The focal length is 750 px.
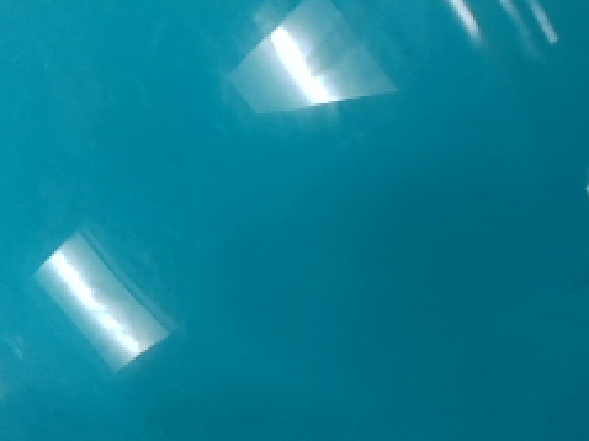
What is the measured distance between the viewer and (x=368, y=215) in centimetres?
7.6

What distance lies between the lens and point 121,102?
3.30 inches

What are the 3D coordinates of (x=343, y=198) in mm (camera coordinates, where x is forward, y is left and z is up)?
(77, -5, 2)

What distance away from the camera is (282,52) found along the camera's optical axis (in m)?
0.076

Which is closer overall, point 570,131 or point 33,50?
point 570,131

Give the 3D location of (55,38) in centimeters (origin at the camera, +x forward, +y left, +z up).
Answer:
(8.4, 2.6, 2.0)

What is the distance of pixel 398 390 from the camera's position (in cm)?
7.9

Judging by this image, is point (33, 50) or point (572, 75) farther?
point (33, 50)

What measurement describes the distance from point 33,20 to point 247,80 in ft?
0.083

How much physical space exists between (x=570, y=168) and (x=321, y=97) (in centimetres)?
2.5

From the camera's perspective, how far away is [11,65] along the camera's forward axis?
87 millimetres

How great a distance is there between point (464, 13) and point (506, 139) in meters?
0.012

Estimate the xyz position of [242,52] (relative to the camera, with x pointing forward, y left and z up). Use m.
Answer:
(0.078, 0.005, 0.017)

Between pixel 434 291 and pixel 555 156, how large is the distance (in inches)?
0.71

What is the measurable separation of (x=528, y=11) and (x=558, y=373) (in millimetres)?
34

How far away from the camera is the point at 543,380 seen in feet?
0.240

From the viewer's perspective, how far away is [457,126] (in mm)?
71

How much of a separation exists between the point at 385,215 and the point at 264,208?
0.013 m

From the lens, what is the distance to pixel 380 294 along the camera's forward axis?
0.254 feet

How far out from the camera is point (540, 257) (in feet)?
0.231
